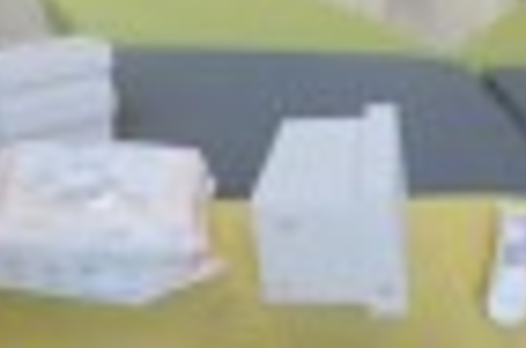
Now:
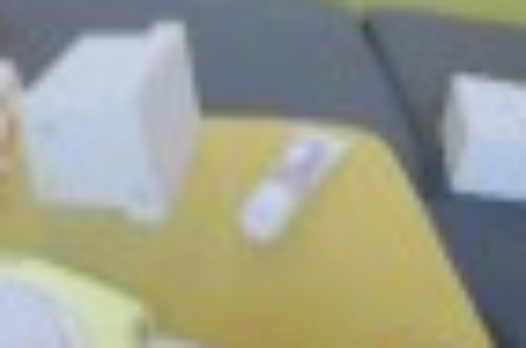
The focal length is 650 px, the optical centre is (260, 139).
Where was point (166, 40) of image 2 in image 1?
[384, 123]
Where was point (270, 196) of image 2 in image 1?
[511, 279]
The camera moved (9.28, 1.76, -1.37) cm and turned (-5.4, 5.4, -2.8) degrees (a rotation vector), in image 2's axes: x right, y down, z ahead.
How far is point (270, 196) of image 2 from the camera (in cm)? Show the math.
Match in image 1: (511, 279)
Lens distortion: too large to triangulate
Depth ≈ 34.4 cm
